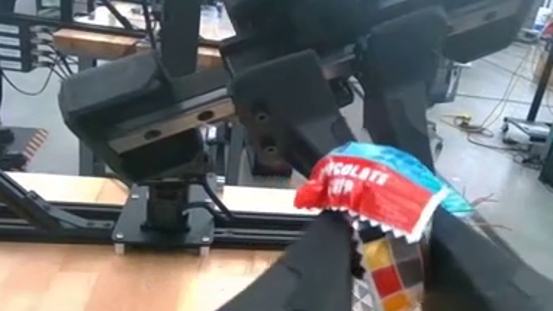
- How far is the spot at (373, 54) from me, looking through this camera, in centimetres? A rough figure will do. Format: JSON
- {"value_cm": 19}
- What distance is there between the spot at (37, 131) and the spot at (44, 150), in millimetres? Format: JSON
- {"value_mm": 247}
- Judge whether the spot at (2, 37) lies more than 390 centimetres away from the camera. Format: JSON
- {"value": false}
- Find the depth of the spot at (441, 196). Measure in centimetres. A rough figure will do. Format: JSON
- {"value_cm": 9}
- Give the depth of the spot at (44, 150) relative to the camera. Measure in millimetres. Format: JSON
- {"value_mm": 2548}
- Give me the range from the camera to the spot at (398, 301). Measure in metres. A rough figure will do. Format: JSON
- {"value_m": 0.09}
